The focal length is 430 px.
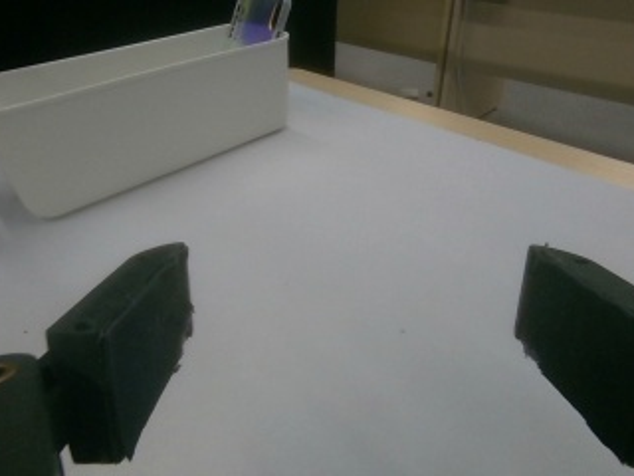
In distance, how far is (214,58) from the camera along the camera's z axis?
0.36 m

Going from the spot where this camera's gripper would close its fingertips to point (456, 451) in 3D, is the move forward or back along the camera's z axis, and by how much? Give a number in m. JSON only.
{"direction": "forward", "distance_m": 0.078}

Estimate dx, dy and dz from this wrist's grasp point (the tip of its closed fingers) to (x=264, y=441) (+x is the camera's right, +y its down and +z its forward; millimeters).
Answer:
(-32, 85, 84)

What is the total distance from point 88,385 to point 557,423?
0.21 m

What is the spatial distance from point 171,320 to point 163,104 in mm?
307

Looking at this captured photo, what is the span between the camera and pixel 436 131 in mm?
444

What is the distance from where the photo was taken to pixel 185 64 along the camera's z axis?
0.35m

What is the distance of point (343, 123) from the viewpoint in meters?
0.47

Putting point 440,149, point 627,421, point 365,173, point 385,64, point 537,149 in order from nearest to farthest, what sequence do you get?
1. point 627,421
2. point 365,173
3. point 440,149
4. point 537,149
5. point 385,64

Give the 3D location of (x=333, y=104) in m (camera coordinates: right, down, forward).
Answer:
(0.020, -0.158, 0.508)

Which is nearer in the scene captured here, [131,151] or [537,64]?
[131,151]

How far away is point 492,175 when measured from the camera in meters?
0.38

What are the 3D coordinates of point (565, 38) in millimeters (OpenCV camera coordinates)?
(807, -647, 1394)

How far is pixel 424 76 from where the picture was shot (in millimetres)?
1985

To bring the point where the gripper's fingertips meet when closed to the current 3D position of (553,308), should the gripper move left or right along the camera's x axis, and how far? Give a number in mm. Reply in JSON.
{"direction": "right", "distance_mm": 40}

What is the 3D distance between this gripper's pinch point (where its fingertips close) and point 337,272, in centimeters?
17.1

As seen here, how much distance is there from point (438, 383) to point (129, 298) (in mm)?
184

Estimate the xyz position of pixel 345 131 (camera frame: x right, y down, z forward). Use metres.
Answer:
(0.030, -0.110, 0.447)

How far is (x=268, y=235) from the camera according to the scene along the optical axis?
0.32 m

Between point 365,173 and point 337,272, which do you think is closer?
point 337,272

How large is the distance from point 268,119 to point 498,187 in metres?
0.23

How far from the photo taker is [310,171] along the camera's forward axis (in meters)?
0.39

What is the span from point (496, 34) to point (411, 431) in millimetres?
1680

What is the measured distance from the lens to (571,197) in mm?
344

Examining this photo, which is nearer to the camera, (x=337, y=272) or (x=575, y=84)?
(x=337, y=272)

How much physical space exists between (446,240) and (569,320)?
228mm

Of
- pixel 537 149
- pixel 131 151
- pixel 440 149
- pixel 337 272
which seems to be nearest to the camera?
pixel 337 272
